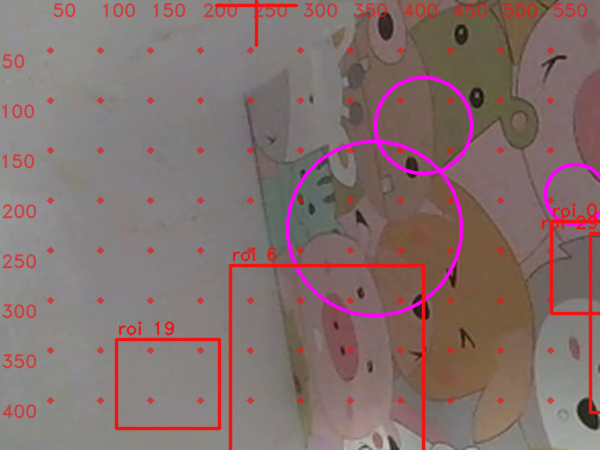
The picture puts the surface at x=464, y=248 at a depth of twenty-two centimetres.
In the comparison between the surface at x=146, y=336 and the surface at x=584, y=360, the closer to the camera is the surface at x=584, y=360.
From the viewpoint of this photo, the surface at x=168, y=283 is twenty-nine centimetres away.
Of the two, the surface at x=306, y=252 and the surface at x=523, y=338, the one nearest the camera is the surface at x=523, y=338.
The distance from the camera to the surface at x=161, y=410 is twenty-eight centimetres.
